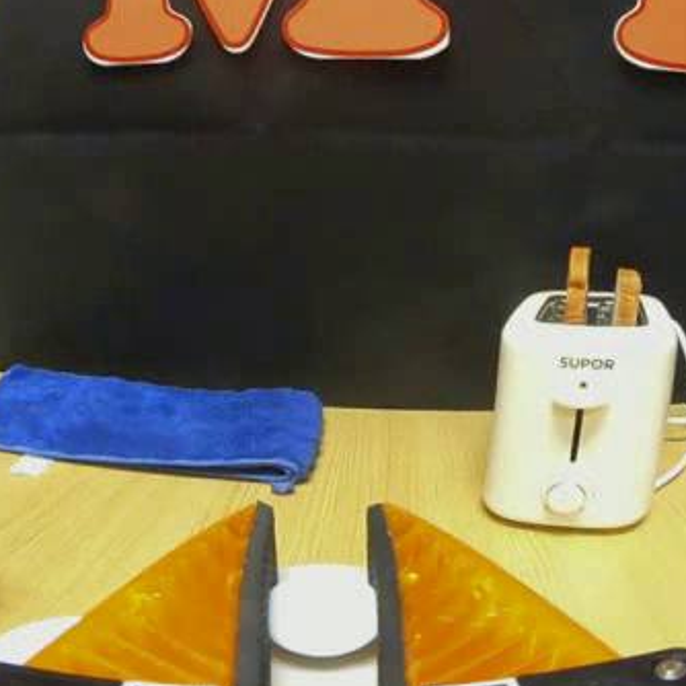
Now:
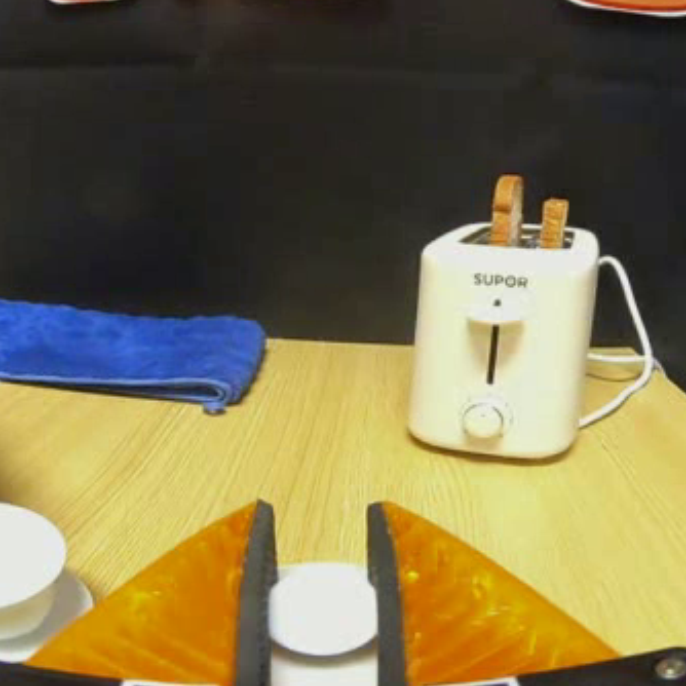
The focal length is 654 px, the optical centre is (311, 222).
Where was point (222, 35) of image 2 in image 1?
[277, 101]
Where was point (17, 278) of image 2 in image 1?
[60, 347]
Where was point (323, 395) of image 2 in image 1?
[391, 470]
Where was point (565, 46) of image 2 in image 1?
[628, 108]
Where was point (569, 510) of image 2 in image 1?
[651, 575]
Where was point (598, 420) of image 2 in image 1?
[668, 483]
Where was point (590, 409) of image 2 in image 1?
[662, 475]
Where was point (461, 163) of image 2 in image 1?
[523, 229]
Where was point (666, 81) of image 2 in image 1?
out of view
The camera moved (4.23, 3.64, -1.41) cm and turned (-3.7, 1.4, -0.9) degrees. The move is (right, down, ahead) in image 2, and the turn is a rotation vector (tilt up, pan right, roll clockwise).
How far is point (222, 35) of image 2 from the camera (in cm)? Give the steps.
Match in image 1: (277, 101)
Lens distortion: too large to triangulate
Depth ≈ 61.5 cm
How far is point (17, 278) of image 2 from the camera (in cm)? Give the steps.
Match in image 1: (60, 347)
Lens distortion: too large to triangulate
Depth ≈ 72.9 cm
